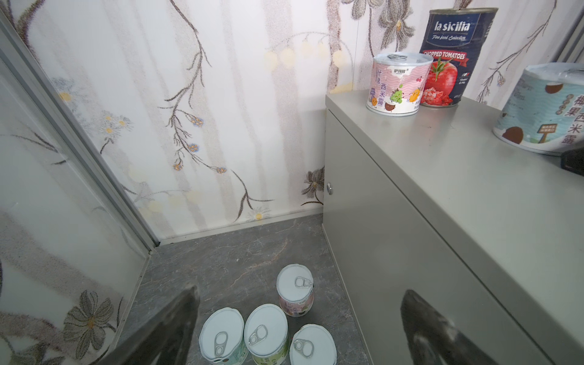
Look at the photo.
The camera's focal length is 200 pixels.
Looking at this photo, what's the depth of the short pink can at (295, 285)? No need to be exact.
406 mm
In tool terms, how much left/right and up/down until the tool tip points at the floor can at (222, 345)? No need to be exact.
left: 125 mm / down: 290 mm
My fingers vs the short pink can at (295, 285): how far apart, left to right? No need to be exact.
left: 4 mm
Estimate the distance from the camera to the floor can at (222, 345). No need to be exact.
335 mm
